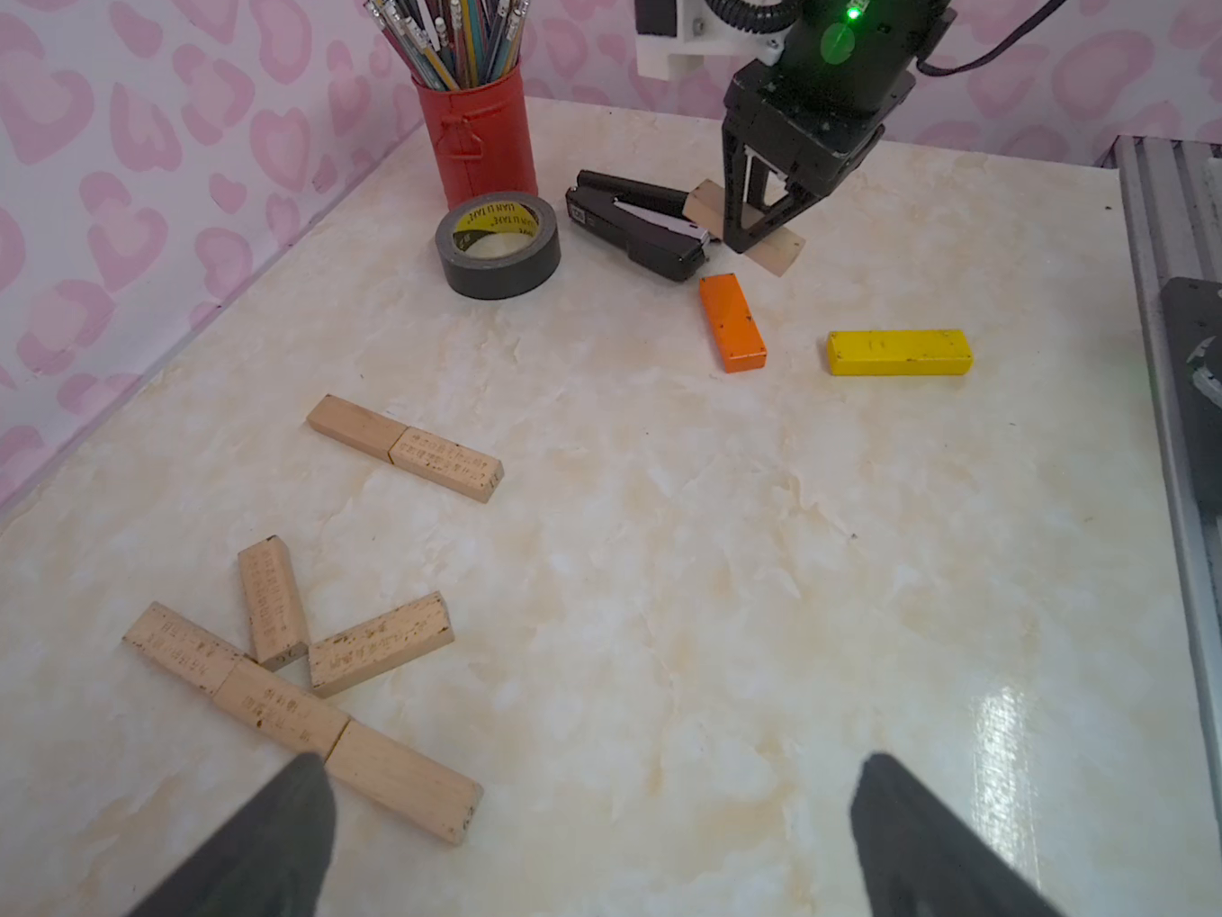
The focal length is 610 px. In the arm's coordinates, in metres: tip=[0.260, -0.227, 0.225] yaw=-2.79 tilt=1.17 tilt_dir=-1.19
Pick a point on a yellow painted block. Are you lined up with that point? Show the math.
Yellow painted block: at (898, 351)
Where the gripper would land if lowered vertically: (637, 907)
Error right in the picture ~ 0.196 m
Error up in the picture ~ 0.286 m
Picture right, in the arm's axes = (cos(yaw), sin(yaw)) = (cos(-2.79), sin(-2.79)) = (-0.939, -0.344)
Picture up, in the arm's axes = (-sin(yaw), cos(yaw)) = (0.344, -0.939)
Move = error right * picture right + error up * picture up = 0.196 * (-0.939, -0.344) + 0.286 * (0.344, -0.939) = (-0.086, -0.336) m
New position = tip + move = (0.260, -0.227) + (-0.086, -0.336) = (0.174, -0.563) m
Length of the move = sqrt((-0.086)**2 + (-0.336)**2) = 0.347 m
Lined up (within 0.02 m)? 0.347 >= 0.02, so no
